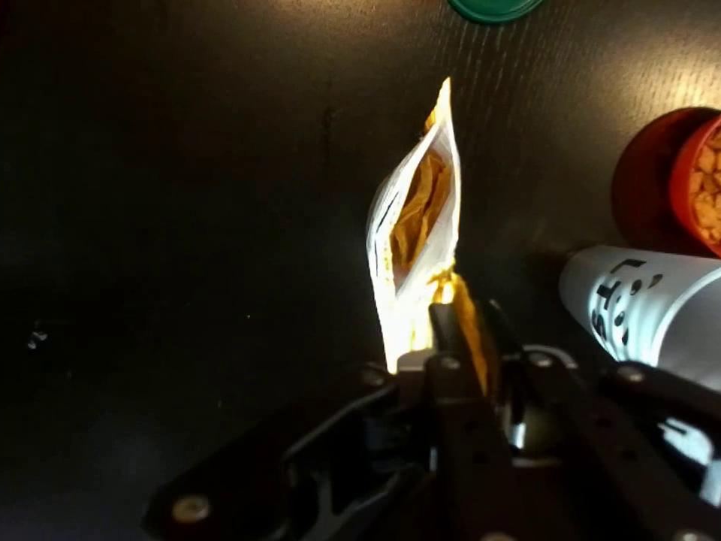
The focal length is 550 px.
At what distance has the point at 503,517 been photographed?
0.238 ft

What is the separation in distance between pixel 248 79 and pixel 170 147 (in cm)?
7.5

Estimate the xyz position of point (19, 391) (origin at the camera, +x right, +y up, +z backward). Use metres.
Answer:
(-0.270, -0.097, -0.441)

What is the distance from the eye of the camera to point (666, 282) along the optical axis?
284 mm

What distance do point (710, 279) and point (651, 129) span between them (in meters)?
0.195

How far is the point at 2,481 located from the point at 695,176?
595 mm

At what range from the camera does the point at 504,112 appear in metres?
0.405

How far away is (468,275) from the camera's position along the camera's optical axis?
431mm

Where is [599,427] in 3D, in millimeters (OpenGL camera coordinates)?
(42, -27, -95)

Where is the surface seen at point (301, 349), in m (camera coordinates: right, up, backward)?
(-0.047, -0.063, -0.439)

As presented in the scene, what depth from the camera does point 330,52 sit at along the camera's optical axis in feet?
1.290

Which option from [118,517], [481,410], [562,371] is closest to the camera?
[481,410]

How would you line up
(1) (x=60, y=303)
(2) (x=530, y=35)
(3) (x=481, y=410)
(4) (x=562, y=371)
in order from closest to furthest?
(3) (x=481, y=410) → (4) (x=562, y=371) → (2) (x=530, y=35) → (1) (x=60, y=303)

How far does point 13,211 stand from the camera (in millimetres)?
411

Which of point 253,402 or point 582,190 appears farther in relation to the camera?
point 253,402

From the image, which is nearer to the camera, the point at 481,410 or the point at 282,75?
the point at 481,410

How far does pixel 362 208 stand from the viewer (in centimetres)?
41.6

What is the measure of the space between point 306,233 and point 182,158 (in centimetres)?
10.6

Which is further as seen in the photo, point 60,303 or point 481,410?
point 60,303

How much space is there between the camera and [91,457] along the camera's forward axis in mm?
455

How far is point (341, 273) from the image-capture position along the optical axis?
1.400 ft

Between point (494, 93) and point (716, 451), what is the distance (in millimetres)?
342

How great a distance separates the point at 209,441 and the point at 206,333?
0.093 m
